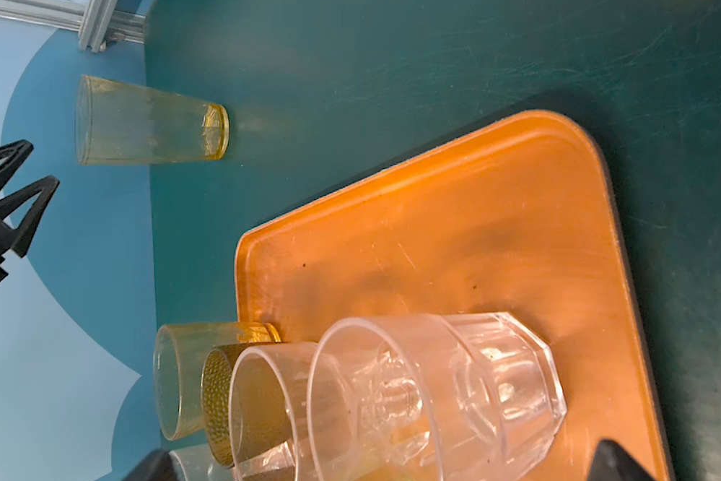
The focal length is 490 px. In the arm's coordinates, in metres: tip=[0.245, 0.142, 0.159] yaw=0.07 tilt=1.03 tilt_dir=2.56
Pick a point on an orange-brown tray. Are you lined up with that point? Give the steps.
Orange-brown tray: pixel (460, 216)
Going straight down, the gripper lands at: (679, 352)
Error right in the picture ~ -0.105 m
Error up in the picture ~ 0.052 m
Picture right, in the arm's axes = (cos(yaw), sin(yaw)) = (cos(0.07), sin(0.07)) = (0.998, 0.070)
Picture up, in the arm's axes = (-sin(yaw), cos(yaw)) = (-0.070, 0.998)
Move = error right * picture right + error up * picture up = -0.105 * (0.998, 0.070) + 0.052 * (-0.070, 0.998) = (-0.108, 0.045) m
Goal = tip + move = (0.245, 0.142) + (-0.108, 0.045) = (0.137, 0.187) m
Distance to move = sqrt((-0.108)**2 + 0.045**2) = 0.117 m
Lined up (within 0.02 m)? 0.117 >= 0.02, so no
